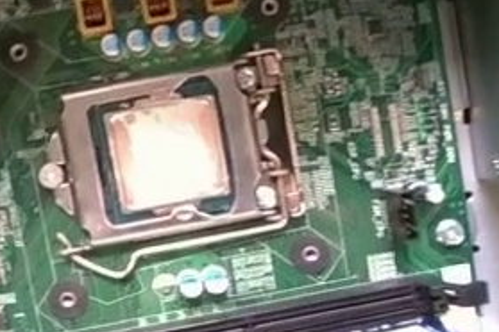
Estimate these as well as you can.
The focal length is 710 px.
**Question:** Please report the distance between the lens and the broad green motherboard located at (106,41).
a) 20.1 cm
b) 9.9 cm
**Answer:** a) 20.1 cm

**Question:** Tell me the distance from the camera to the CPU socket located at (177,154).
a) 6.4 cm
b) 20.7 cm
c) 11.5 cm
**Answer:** b) 20.7 cm

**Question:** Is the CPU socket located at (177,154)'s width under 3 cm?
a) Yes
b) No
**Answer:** b) No

